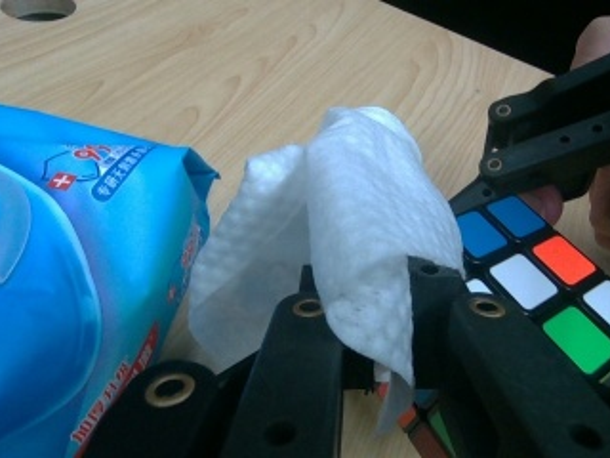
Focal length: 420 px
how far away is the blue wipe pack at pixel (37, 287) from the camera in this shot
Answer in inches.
5 inches
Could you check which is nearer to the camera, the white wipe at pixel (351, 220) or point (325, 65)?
the white wipe at pixel (351, 220)
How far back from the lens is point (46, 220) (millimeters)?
125 millimeters
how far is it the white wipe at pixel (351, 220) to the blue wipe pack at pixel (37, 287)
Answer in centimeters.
9 centimeters
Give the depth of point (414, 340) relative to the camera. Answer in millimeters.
77 millimeters
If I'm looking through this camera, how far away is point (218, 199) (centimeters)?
24 centimeters
